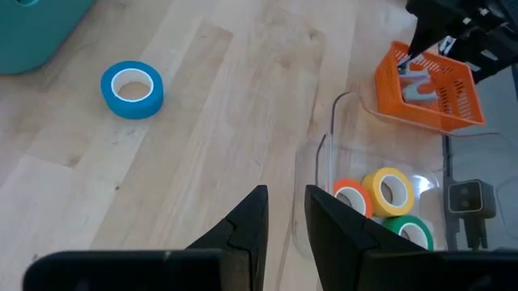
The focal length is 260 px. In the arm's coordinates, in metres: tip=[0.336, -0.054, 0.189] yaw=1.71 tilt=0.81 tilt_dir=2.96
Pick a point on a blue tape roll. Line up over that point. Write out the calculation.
Blue tape roll: at (128, 71)
Going straight down, the gripper lands at: (213, 235)
Gap right in the image ~ -0.112 m
Gap up in the image ~ 0.168 m
Image right, in the arm's axes = (cos(yaw), sin(yaw)) = (cos(1.71), sin(1.71)) = (-0.139, 0.990)
Image up, in the arm's axes = (-sin(yaw), cos(yaw)) = (-0.990, -0.139)
Move = gap right * image right + gap up * image up = -0.112 * (-0.139, 0.990) + 0.168 * (-0.990, -0.139) = (-0.151, -0.134) m
New position = tip + move = (0.336, -0.054) + (-0.151, -0.134) = (0.185, -0.188) m
Distance to move = sqrt((-0.151)**2 + (-0.134)**2) = 0.202 m
Lined up to begin with (within 0.02 m)? 0.202 >= 0.02, so no
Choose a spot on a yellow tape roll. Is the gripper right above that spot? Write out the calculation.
Yellow tape roll: at (389, 176)
Going straight down, the gripper lands at: (213, 235)
Gap right in the image ~ 0.216 m
Gap up in the image ~ 0.076 m
Image right, in the arm's axes = (cos(yaw), sin(yaw)) = (cos(1.71), sin(1.71)) = (-0.139, 0.990)
Image up, in the arm's axes = (-sin(yaw), cos(yaw)) = (-0.990, -0.139)
Move = gap right * image right + gap up * image up = 0.216 * (-0.139, 0.990) + 0.076 * (-0.990, -0.139) = (-0.105, 0.203) m
New position = tip + move = (0.336, -0.054) + (-0.105, 0.203) = (0.231, 0.149) m
Distance to move = sqrt((-0.105)**2 + 0.203**2) = 0.229 m
Lined up (within 0.02 m)? 0.229 >= 0.02, so no
